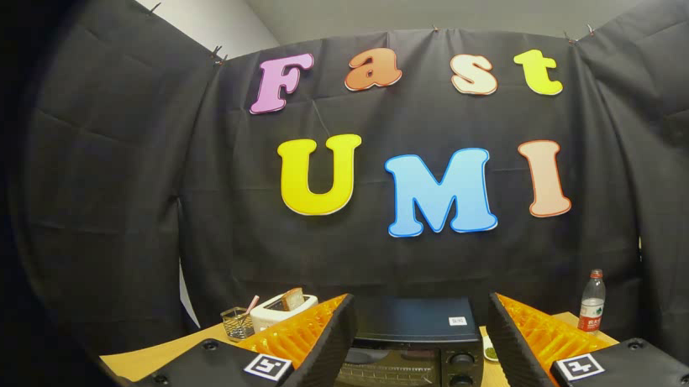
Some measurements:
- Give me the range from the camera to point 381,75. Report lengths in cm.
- 90 centimetres
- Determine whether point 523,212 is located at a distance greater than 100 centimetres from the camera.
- no
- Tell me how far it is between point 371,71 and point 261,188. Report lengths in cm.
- 62 centimetres
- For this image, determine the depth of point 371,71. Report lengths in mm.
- 917 millimetres
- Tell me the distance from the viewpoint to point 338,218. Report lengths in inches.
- 33 inches
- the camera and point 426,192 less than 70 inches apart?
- yes
